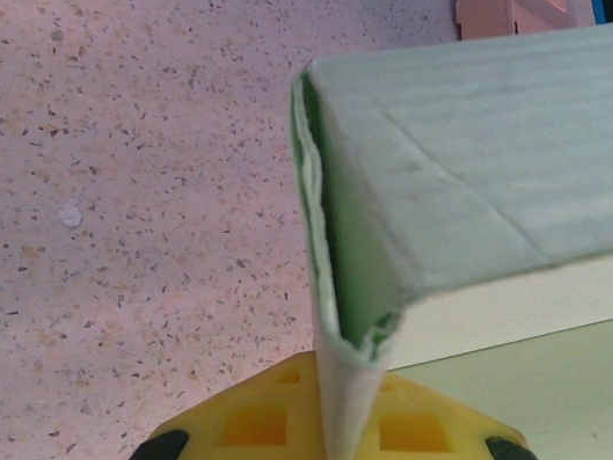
Q1. At what distance from the camera does point 301,106 appear in centimetres? Tell me briefly.
A1. 6.3 centimetres or so.

Q2. At what distance from the camera does point 89,204 appear in centimetres? Tell me briefly.
A2. 17.7 centimetres or so.

Q3. At what distance from the camera does point 66,27 appear in centimetres? Tell me briefly.
A3. 18.1 centimetres or so.

Q4. At what distance from the camera does point 75,197 appear in centimetres? Tell me briefly.
A4. 17.5 centimetres or so.

